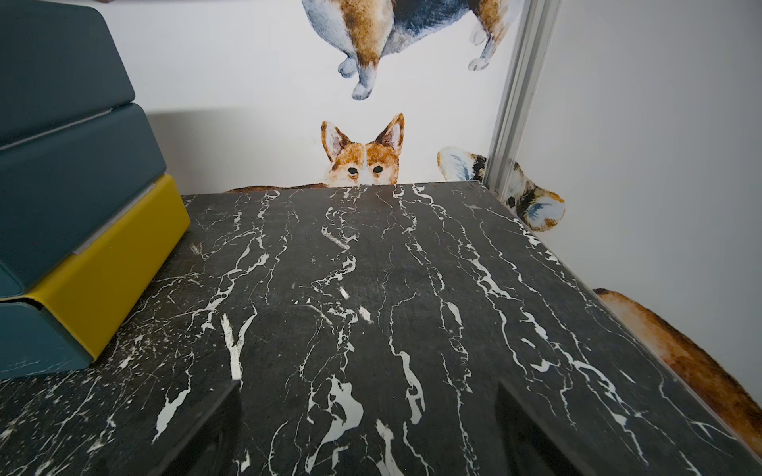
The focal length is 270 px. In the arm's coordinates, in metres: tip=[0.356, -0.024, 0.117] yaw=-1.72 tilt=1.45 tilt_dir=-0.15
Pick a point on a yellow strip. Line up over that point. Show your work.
Yellow strip: at (91, 291)
Where the gripper would land: below the picture
Gap right in the picture ≈ -0.229 m
Gap up in the picture ≈ 0.106 m
Picture right, in the arm's axes = (cos(yaw), sin(yaw)) = (cos(-1.72), sin(-1.72)) = (-0.149, -0.989)
Picture up, in the arm's axes = (-sin(yaw), cos(yaw)) = (0.989, -0.149)
Move = gap right × picture right + gap up × picture up = -0.229 × (-0.149, -0.989) + 0.106 × (0.989, -0.149) = (0.139, 0.211) m
New position = tip + move = (0.356, -0.024) + (0.139, 0.211) = (0.495, 0.187) m
Distance to move = √(0.139² + 0.211²) = 0.253 m
Lined up to begin with (within 0.02 m)? 0.253 ≥ 0.02, so no
